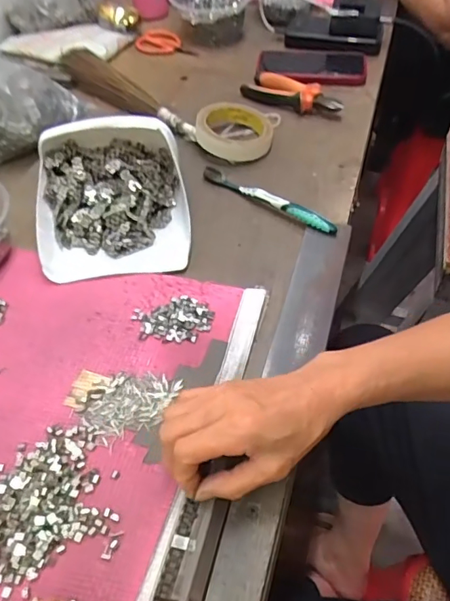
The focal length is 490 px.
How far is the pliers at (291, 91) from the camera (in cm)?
71.4
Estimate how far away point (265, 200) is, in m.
0.561
